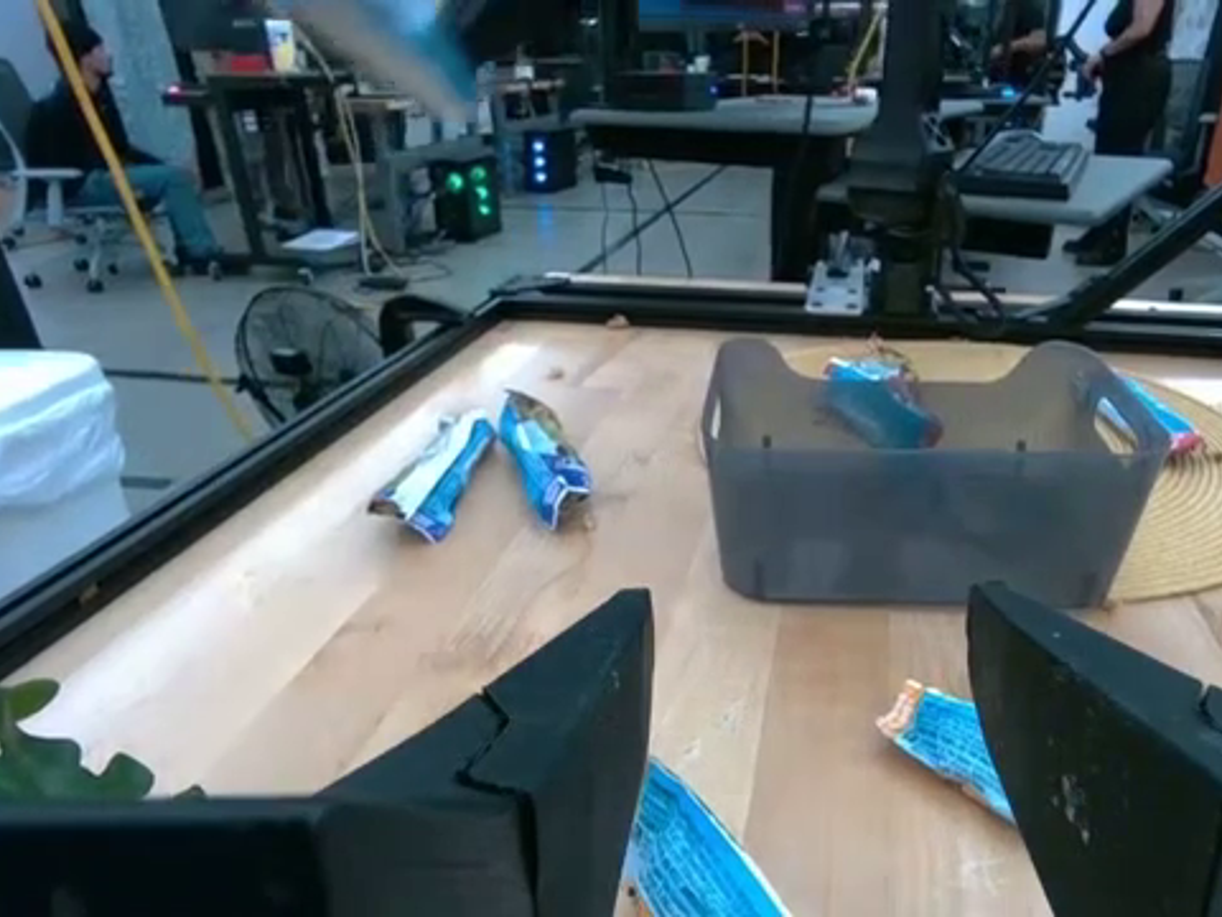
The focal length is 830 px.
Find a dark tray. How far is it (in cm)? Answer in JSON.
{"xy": [930, 497], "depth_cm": 34.7}
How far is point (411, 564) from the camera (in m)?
0.412
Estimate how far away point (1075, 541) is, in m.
0.347
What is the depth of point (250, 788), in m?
0.287
